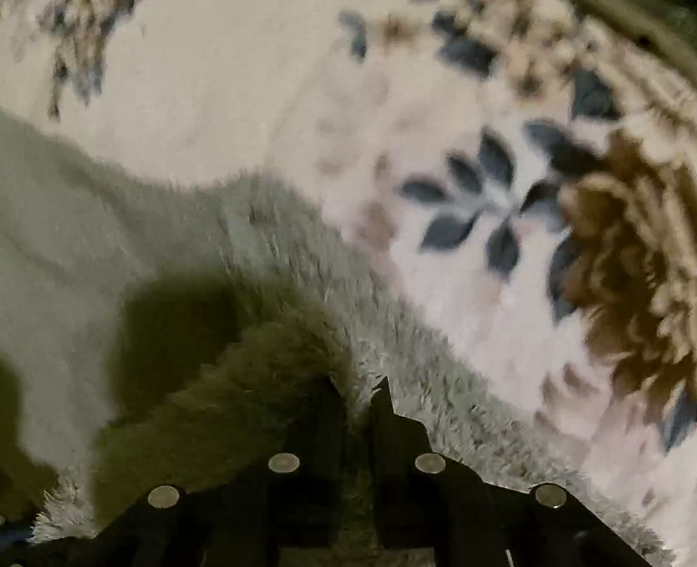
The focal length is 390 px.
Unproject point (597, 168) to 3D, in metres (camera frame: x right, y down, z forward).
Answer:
(0.144, -0.067, 0.190)

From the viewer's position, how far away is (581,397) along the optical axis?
6.82 inches

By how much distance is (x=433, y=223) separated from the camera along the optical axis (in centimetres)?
19.2

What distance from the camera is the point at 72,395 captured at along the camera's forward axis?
7.26 inches

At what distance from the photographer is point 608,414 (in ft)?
0.558

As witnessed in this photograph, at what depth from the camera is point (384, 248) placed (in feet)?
0.621

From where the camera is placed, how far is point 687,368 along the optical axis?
0.540ft

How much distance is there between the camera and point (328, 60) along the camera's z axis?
0.682 feet

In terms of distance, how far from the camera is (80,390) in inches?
7.26

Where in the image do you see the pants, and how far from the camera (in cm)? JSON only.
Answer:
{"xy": [42, 249], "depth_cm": 19.9}

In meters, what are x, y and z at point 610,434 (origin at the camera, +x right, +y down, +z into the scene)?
(0.141, 0.080, 0.168)

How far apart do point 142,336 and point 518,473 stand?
196mm

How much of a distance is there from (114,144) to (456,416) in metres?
0.246

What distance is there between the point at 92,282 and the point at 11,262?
0.084 metres

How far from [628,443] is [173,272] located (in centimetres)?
26.3

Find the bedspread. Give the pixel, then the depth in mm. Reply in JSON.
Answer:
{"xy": [245, 46], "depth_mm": 213}
